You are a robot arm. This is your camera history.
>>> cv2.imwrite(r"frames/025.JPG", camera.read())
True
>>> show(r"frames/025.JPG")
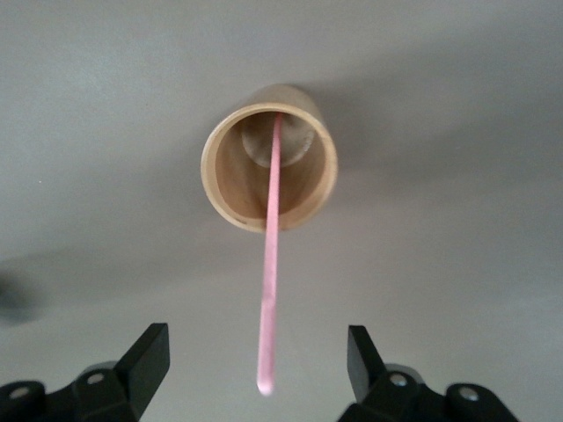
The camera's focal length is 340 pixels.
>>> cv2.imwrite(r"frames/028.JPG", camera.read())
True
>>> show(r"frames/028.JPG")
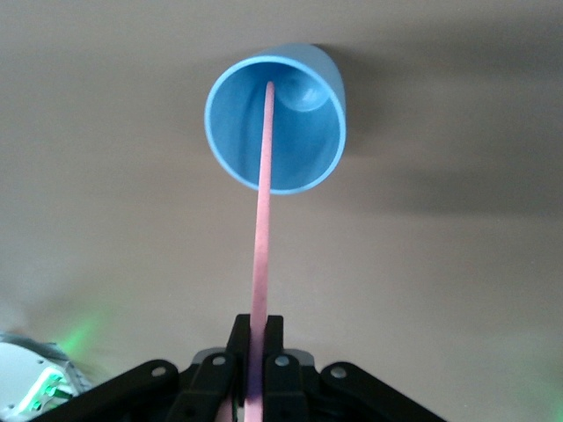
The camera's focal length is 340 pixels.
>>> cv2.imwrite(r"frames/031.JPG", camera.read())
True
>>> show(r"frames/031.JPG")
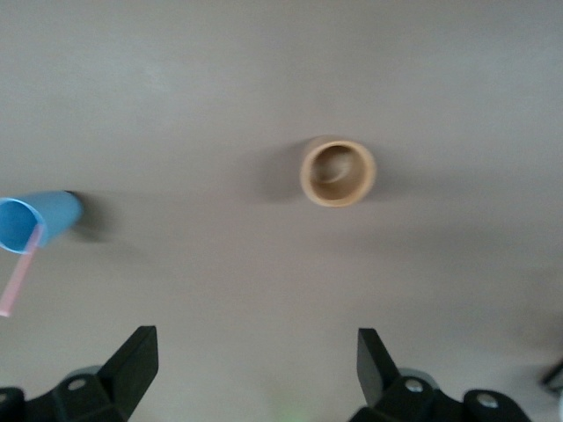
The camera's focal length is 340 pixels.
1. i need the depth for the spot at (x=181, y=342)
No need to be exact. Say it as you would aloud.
sixty-two centimetres
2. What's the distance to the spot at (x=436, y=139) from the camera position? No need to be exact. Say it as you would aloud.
fifty-one centimetres
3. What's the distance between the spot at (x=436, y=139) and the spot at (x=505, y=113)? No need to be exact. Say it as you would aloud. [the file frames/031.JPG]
ten centimetres
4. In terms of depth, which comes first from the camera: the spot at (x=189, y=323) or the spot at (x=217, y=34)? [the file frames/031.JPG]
the spot at (x=217, y=34)
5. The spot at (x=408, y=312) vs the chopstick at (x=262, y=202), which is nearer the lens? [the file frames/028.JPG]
the chopstick at (x=262, y=202)
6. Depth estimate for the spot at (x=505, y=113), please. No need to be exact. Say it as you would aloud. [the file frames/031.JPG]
forty-nine centimetres
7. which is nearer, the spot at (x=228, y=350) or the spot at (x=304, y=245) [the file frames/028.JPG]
the spot at (x=228, y=350)
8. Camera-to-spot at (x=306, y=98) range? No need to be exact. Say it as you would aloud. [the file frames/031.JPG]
fifty centimetres
